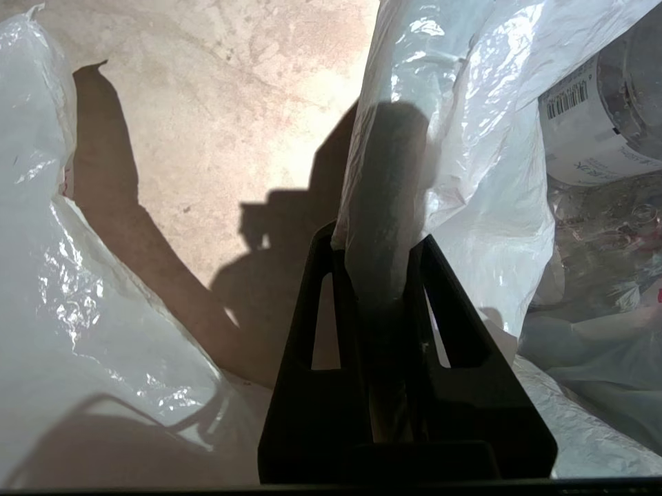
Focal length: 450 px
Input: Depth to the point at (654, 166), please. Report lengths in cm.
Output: About 21.8 cm.
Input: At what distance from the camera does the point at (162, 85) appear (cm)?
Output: About 37.2 cm.
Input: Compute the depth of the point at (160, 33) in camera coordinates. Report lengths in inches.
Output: About 14.7 in.
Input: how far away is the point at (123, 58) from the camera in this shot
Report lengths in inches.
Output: About 14.7 in.
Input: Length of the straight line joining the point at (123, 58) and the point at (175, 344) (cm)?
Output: About 25.8 cm.
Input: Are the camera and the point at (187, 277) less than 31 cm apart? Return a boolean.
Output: False
